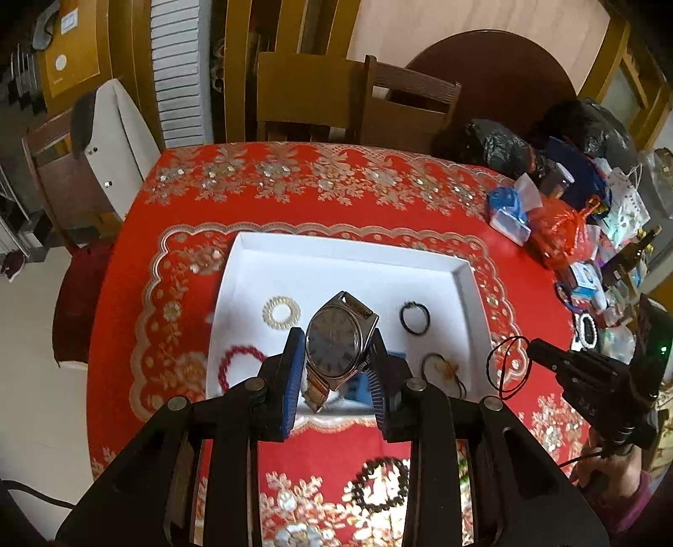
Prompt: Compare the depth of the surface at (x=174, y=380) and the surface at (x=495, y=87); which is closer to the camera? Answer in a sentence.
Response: Checking the surface at (x=174, y=380) against the surface at (x=495, y=87), the one with less depth is the surface at (x=174, y=380).

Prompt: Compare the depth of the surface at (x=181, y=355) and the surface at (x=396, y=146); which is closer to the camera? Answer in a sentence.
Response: Checking the surface at (x=181, y=355) against the surface at (x=396, y=146), the one with less depth is the surface at (x=181, y=355).

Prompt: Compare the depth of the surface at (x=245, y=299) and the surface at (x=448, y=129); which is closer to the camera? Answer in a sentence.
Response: Checking the surface at (x=245, y=299) against the surface at (x=448, y=129), the one with less depth is the surface at (x=245, y=299).

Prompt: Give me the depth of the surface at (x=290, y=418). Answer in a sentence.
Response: Relative to the camera, the surface at (x=290, y=418) sits at a depth of 2.7 in.

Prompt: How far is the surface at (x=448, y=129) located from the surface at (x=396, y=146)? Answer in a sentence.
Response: The surface at (x=448, y=129) and the surface at (x=396, y=146) sit about 9.7 in from each other.

